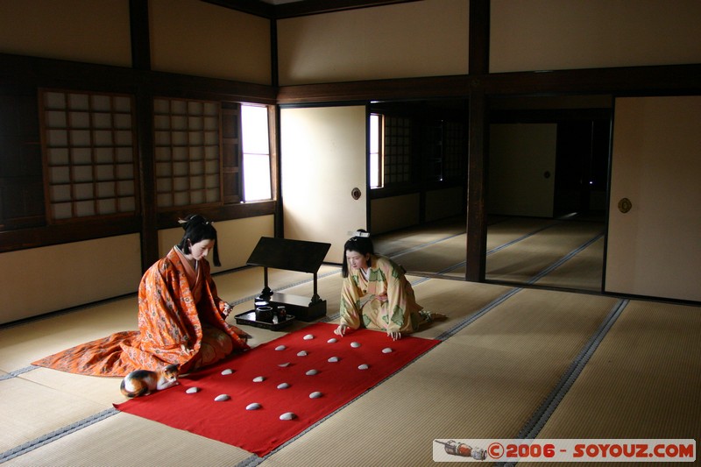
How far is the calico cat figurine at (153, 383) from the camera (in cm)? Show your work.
Edges: (119, 387), (178, 375)
True span ≈ 32.5 cm
Span in pixels = sqrt((178 - 119)^2 + (387 - 375)^2) = 60 px
Focal length ≈ 600 px
Distance from the camera = focal length * true span / span in pixels = 600 * 32.5 / 60 = 325.0 cm
